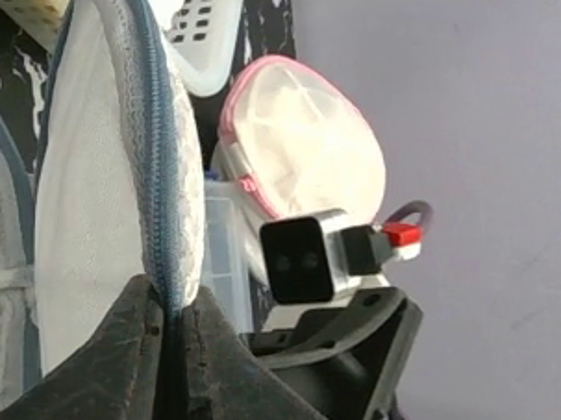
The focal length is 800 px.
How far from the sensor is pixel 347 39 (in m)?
0.887

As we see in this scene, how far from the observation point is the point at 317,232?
1.240ft

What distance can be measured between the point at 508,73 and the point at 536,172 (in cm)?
10.2

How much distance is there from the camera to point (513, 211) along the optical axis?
798 millimetres

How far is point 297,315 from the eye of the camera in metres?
0.376

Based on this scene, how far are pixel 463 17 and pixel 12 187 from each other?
0.683m

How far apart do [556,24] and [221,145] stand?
1.235ft

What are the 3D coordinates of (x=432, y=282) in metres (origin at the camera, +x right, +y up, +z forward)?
(0.149, -0.072, 0.827)

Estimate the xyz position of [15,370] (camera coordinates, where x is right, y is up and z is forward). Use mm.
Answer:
(-76, -46, 221)

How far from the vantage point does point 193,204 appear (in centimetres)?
13.4

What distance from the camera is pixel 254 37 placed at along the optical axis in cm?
76.0

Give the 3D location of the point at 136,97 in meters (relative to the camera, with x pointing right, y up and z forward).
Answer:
(-0.026, 0.020, 0.143)

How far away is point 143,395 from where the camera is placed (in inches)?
3.60

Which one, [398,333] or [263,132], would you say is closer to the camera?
[398,333]

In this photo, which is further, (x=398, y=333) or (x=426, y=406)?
(x=426, y=406)

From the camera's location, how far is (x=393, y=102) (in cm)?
85.9

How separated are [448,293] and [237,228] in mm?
311

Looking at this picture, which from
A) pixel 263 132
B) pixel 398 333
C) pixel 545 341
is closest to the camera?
pixel 398 333

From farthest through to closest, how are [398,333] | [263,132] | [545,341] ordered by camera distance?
[545,341] → [263,132] → [398,333]

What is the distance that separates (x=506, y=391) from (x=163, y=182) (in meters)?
0.721

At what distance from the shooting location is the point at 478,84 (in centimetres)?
82.1

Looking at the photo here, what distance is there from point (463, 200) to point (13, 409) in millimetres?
763
